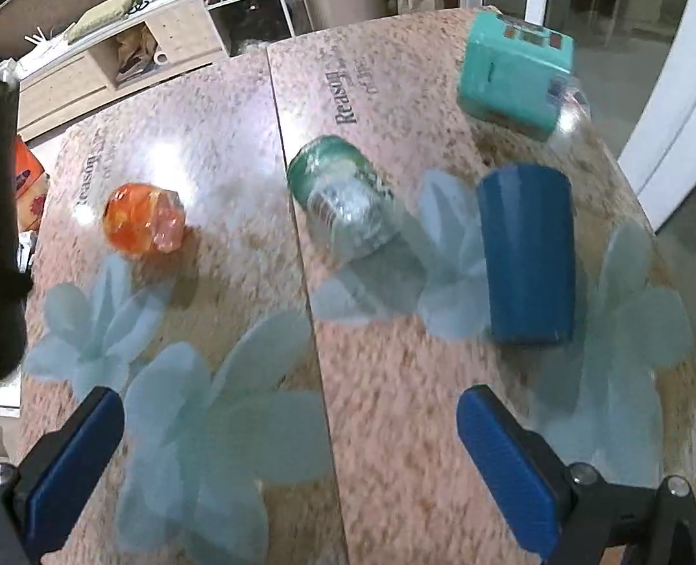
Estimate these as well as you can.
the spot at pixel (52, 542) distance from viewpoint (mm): 55
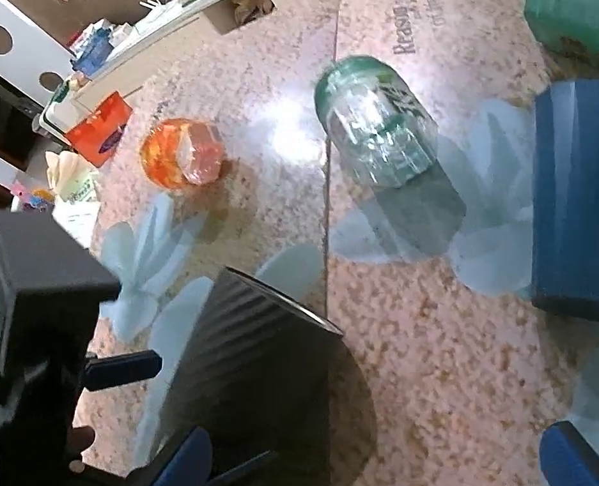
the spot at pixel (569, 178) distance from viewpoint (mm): 148
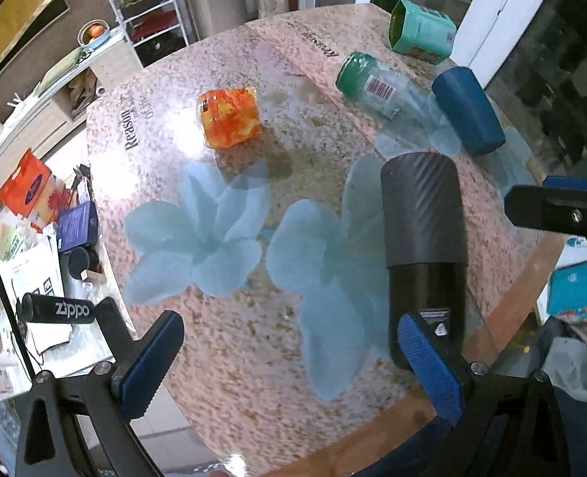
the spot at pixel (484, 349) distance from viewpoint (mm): 209
